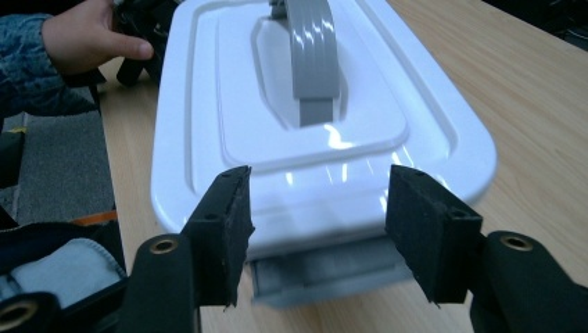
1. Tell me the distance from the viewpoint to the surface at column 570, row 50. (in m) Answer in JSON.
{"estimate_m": 0.399}
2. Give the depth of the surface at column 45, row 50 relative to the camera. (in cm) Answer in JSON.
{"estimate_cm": 30.2}
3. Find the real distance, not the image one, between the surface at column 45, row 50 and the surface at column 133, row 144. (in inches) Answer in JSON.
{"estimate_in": 4.8}
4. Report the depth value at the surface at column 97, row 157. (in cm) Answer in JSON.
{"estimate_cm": 118.0}
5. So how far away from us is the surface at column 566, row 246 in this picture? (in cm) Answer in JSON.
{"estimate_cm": 24.0}
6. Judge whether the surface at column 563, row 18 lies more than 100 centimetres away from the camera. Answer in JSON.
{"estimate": true}
